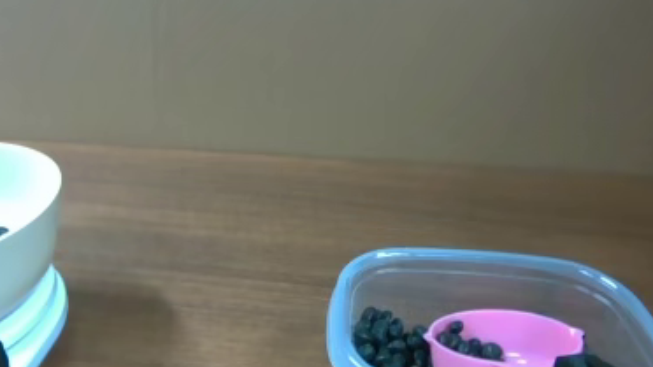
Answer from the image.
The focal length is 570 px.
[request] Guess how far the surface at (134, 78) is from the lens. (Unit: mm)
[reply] 611 millimeters
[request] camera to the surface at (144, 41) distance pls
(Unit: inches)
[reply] 23.3 inches
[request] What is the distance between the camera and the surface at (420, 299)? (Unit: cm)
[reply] 34.3 centimeters
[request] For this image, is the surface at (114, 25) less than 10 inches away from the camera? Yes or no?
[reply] no
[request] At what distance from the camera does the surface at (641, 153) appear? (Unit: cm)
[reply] 62.5 centimeters
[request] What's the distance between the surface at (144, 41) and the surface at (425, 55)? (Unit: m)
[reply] 0.295 meters
